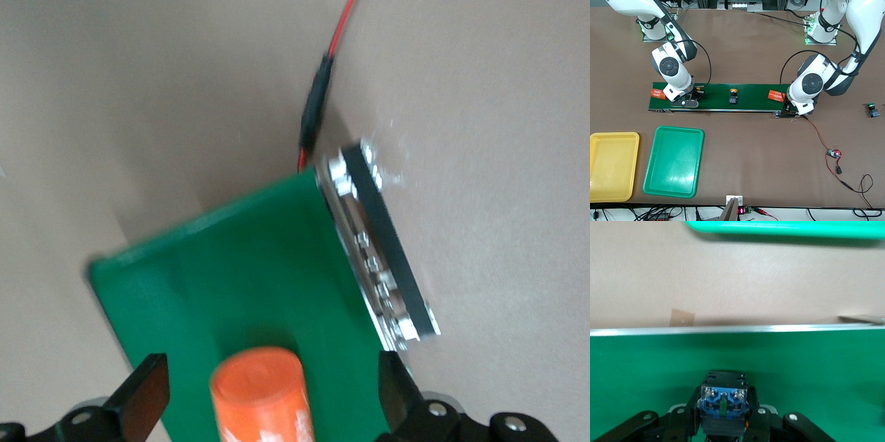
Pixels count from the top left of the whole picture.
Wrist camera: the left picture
How far are the pincers' tips from the orange cylinder at (260, 393) in mm? Return JSON.
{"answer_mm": 21}

